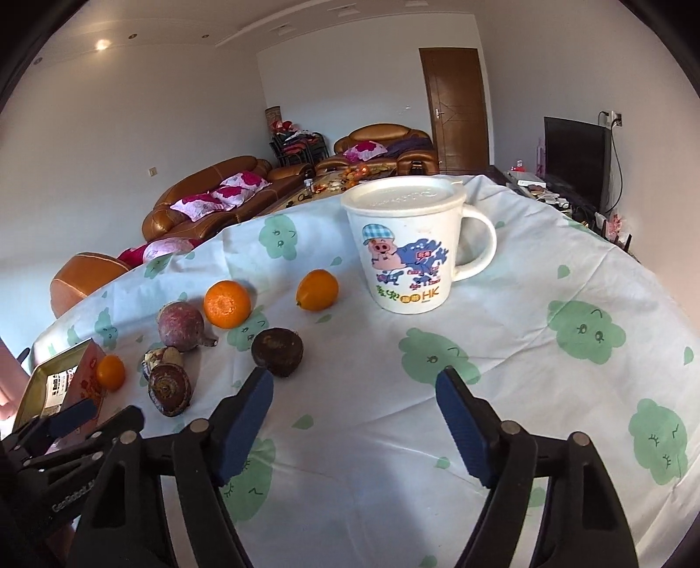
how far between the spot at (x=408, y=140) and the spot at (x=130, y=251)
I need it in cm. 330.4 cm
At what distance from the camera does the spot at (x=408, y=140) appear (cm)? 299.6 cm
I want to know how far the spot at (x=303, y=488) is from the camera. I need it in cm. 12.1 cm
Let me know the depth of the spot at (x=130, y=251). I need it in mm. 1464 mm
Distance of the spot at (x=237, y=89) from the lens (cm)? 282.6 cm
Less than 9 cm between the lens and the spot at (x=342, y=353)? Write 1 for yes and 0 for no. 0
